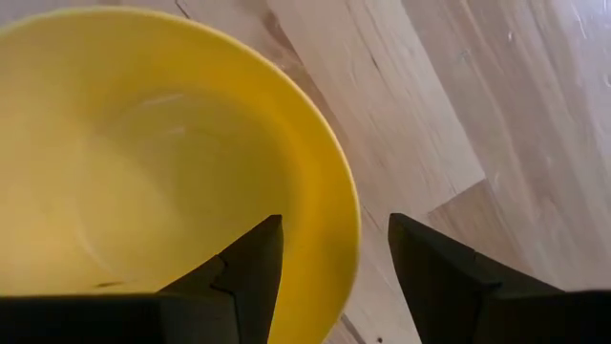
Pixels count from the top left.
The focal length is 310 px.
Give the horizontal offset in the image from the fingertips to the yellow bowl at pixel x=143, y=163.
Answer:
Left: 7.7 cm
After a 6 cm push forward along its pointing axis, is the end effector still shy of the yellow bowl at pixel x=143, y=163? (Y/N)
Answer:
N
